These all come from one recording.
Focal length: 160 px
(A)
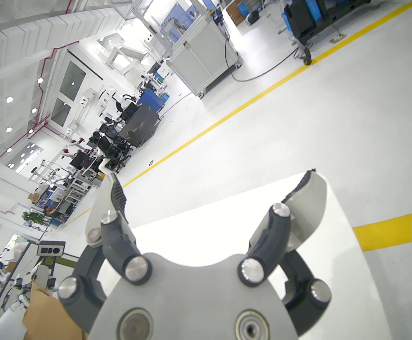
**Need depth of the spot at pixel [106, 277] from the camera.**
~0.52m

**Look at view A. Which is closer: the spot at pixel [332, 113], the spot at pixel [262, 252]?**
The spot at pixel [262, 252]

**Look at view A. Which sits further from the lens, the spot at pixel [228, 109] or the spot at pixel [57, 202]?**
The spot at pixel [57, 202]

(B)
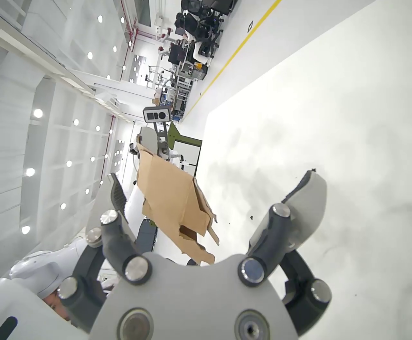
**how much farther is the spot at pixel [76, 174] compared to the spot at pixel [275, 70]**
~4.30m

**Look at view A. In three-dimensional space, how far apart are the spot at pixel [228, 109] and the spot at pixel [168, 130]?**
~1.36m

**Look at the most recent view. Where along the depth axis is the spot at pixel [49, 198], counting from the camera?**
~3.71m

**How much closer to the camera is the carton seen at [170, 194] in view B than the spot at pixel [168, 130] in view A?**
2.65m

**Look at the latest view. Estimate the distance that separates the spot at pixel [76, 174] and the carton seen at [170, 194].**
~5.91m

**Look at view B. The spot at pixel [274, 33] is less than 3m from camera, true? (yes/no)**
Yes

